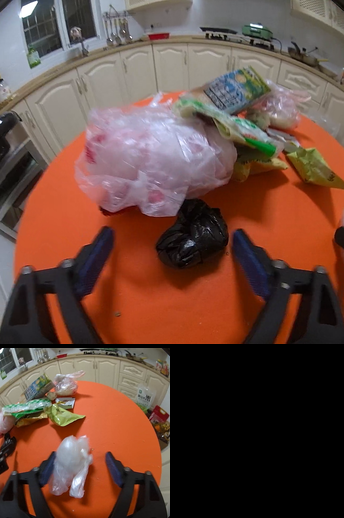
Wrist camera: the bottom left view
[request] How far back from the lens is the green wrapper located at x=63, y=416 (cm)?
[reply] I'd estimate 14.6 cm.
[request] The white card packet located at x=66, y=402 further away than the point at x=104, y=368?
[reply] no
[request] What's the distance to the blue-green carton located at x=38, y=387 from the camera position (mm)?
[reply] It's about 171 mm away.
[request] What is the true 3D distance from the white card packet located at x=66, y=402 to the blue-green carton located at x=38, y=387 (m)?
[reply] That's roughly 0.094 m.
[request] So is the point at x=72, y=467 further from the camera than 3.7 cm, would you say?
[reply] yes
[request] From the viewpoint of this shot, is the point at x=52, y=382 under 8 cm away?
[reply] no
